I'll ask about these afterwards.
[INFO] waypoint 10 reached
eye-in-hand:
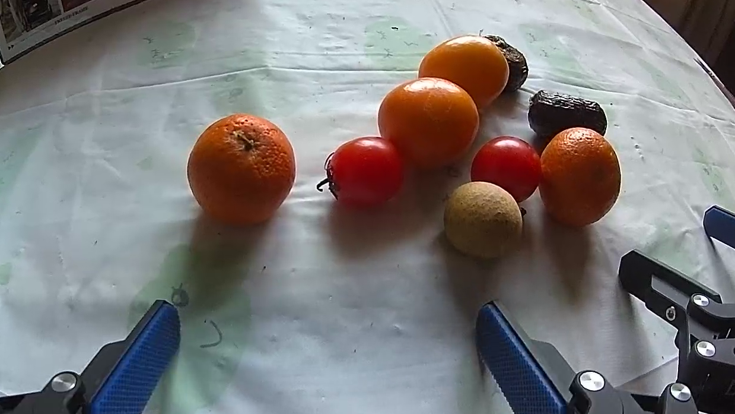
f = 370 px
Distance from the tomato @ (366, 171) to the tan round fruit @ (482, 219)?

Looks like 42 mm.

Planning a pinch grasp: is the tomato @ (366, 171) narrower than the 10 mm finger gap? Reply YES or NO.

NO

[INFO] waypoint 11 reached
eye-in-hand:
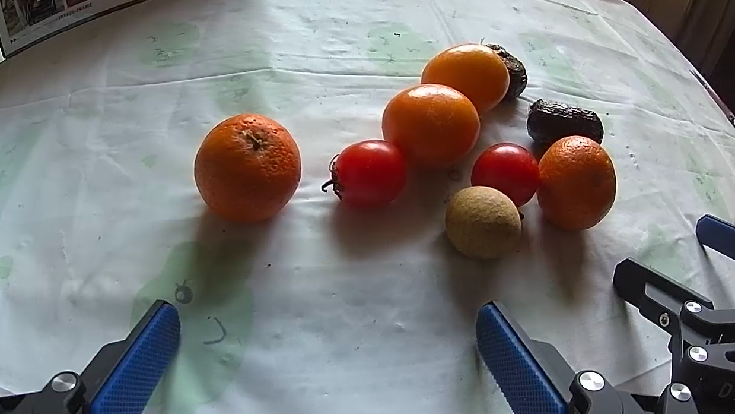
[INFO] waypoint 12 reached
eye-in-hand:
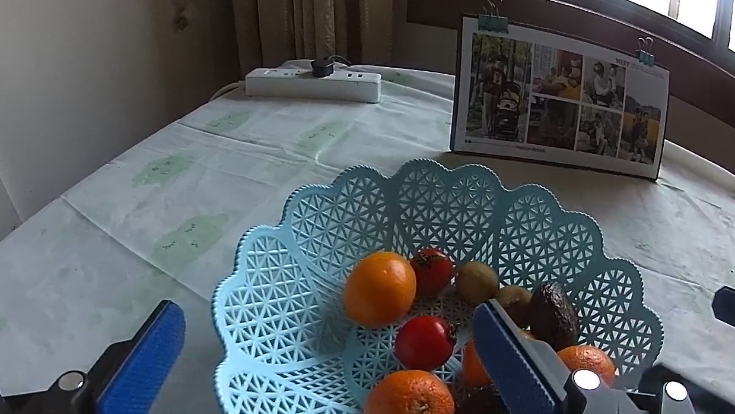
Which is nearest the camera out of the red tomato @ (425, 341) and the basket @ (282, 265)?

The red tomato.

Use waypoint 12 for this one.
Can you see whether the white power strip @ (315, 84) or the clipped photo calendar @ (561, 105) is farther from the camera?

I'd go with the white power strip.

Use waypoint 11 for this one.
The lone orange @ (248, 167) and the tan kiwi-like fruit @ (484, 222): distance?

80 mm or so.

